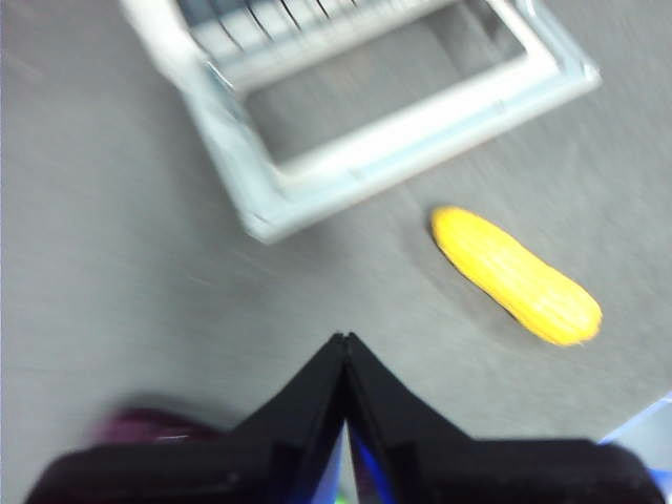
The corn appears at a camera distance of 33 centimetres.
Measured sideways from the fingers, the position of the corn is 12 centimetres right.
